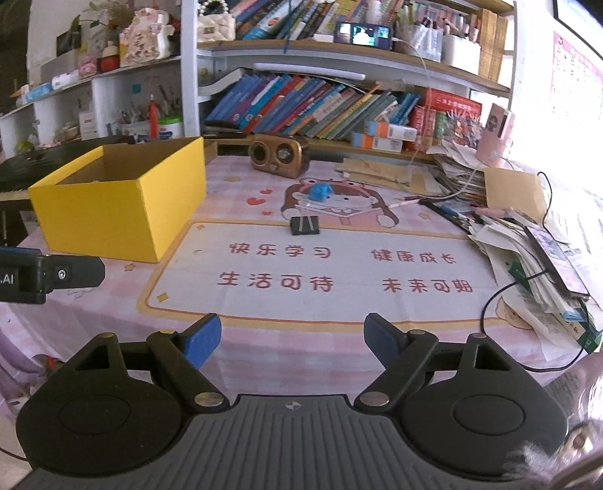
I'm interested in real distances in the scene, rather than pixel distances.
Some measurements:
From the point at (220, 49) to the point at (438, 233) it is 74 centimeters.
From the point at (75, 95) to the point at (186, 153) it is 114 centimeters.
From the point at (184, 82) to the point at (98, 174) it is 36 centimeters.
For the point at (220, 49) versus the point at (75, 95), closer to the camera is the point at (220, 49).
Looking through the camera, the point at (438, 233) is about 44 centimeters away.
